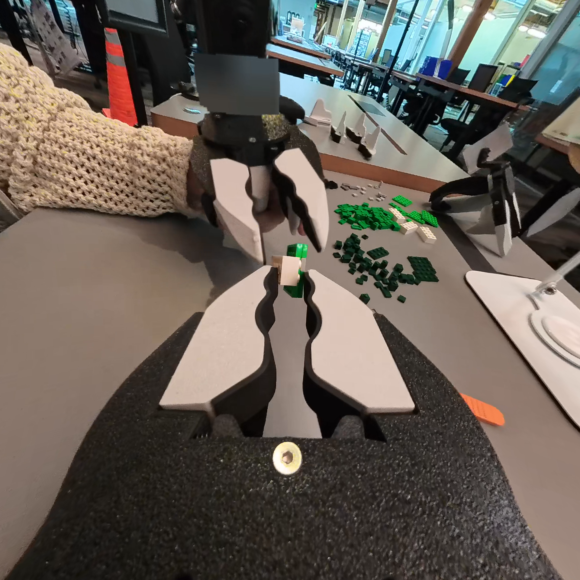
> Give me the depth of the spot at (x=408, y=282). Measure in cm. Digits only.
31.2
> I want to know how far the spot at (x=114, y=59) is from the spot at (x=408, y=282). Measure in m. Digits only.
2.620
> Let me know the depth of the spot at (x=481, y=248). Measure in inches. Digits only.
16.7
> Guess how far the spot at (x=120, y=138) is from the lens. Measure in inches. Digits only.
10.3
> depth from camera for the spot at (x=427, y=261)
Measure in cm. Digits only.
35.0
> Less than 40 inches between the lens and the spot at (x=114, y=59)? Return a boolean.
False
